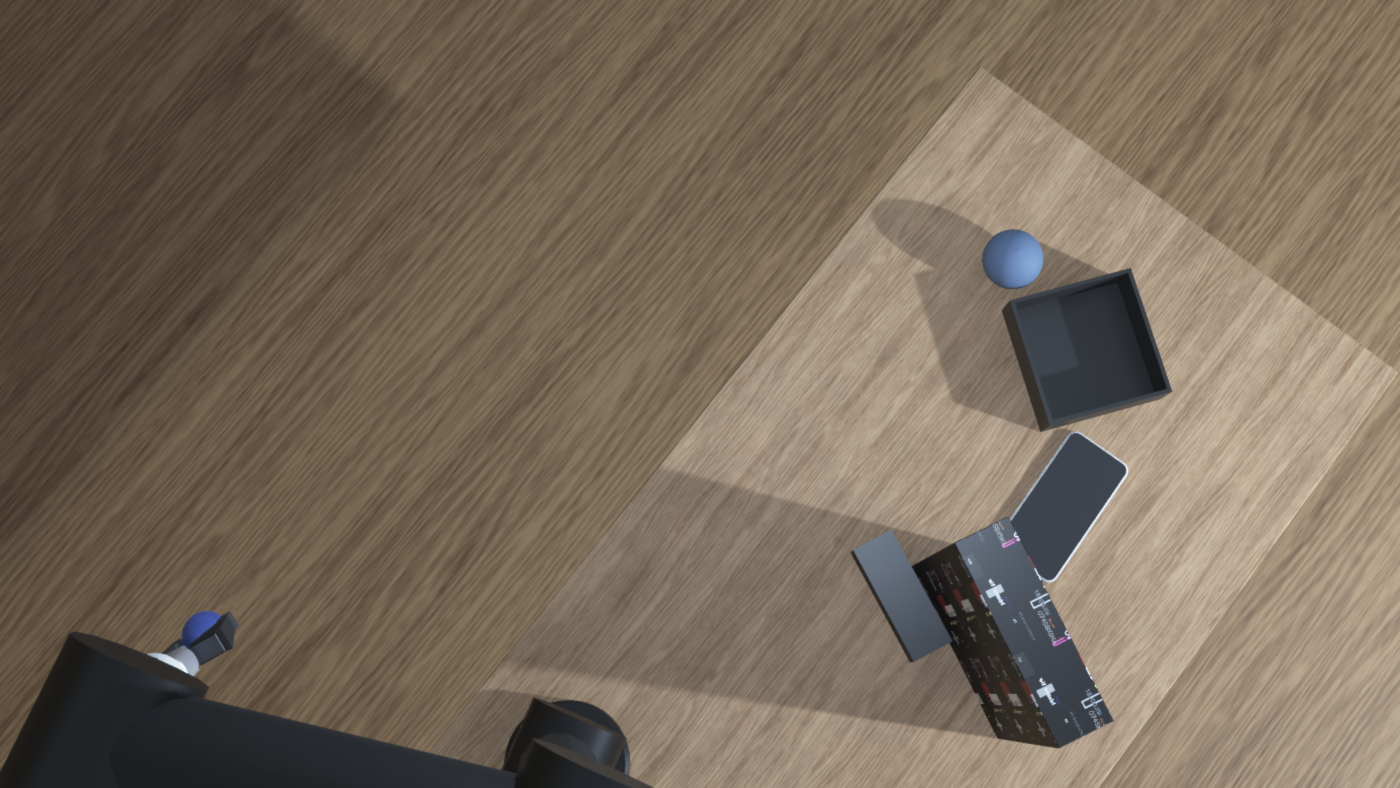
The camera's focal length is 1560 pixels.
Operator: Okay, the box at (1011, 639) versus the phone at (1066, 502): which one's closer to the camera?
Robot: The box sits closer.
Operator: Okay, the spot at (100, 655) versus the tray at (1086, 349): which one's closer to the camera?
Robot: The spot at (100, 655) sits closer.
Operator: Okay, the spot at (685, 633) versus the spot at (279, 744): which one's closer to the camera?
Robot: The spot at (279, 744) sits closer.
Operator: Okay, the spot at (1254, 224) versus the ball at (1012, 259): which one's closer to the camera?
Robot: The ball at (1012, 259) sits closer.
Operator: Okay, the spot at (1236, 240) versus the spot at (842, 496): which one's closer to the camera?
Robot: The spot at (842, 496) sits closer.
